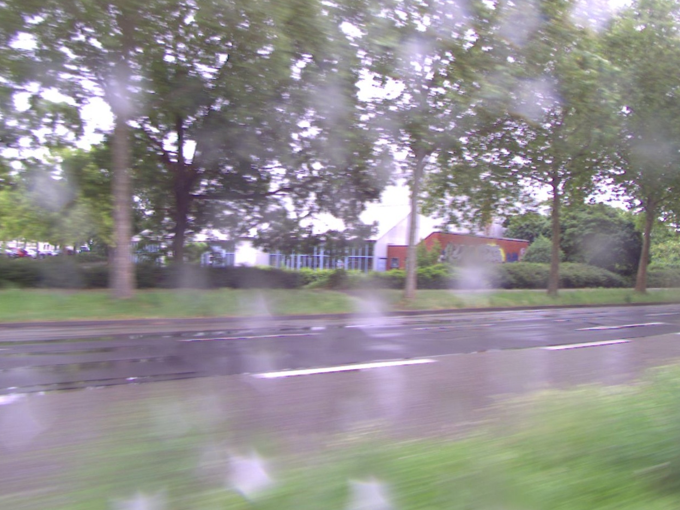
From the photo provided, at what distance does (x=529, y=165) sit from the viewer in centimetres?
2761

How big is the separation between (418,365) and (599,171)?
104 feet

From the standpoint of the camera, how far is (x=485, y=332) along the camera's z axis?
39.6 ft

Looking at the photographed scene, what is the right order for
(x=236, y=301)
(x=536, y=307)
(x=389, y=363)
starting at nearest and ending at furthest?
(x=389, y=363), (x=236, y=301), (x=536, y=307)

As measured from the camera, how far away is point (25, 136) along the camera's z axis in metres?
25.8

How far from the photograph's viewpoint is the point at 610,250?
49475 mm

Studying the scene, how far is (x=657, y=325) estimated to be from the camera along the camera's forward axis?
1487 centimetres

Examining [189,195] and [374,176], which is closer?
[189,195]

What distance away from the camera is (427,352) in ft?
29.0

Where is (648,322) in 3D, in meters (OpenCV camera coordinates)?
(8.53, 1.82, 15.32)

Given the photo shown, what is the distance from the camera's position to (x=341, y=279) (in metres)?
29.8

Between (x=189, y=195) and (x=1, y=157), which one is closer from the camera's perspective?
(x=189, y=195)

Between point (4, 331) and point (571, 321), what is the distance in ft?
48.0

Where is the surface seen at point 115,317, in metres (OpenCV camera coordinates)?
(-5.59, 1.49, 13.05)

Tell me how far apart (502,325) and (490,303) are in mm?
7852

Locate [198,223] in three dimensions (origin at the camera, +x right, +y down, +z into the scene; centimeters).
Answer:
(-883, -188, 3302)

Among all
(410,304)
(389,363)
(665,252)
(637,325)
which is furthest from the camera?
(665,252)

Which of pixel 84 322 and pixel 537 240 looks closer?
pixel 84 322

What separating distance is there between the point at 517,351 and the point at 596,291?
2292 centimetres

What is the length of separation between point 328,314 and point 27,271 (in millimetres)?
12563

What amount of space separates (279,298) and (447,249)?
2581cm

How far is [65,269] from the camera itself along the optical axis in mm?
21343

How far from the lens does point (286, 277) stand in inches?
1058
